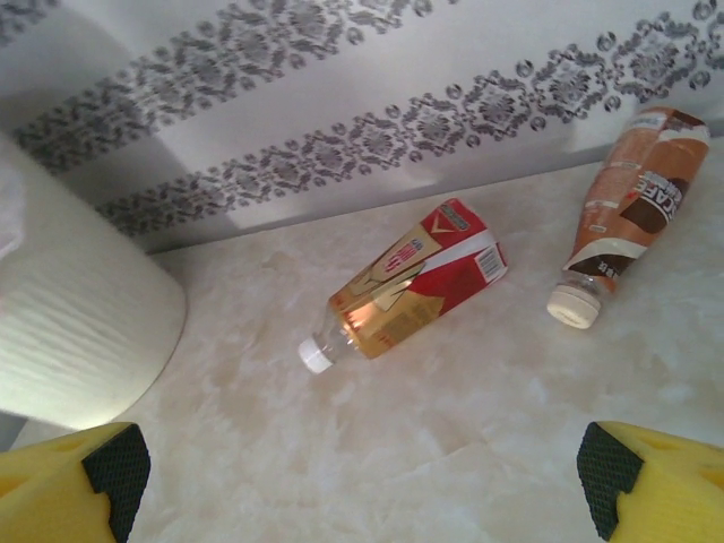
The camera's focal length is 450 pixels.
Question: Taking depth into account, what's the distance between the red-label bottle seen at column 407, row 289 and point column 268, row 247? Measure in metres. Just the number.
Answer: 0.28

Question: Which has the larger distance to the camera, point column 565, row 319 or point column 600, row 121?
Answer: point column 600, row 121

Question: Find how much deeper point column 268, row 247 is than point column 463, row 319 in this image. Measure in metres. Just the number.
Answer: 0.19

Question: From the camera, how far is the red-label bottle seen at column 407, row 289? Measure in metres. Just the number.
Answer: 0.34

